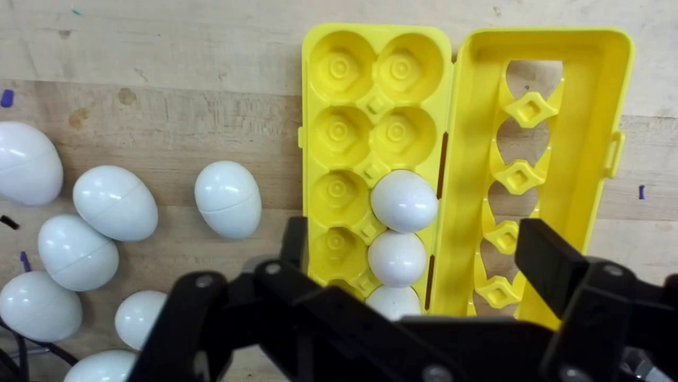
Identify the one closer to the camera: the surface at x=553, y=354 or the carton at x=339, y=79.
The surface at x=553, y=354
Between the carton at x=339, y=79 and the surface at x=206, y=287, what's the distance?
22.1 cm
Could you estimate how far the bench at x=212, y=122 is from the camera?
29.7 cm
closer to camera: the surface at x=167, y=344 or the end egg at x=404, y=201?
The surface at x=167, y=344
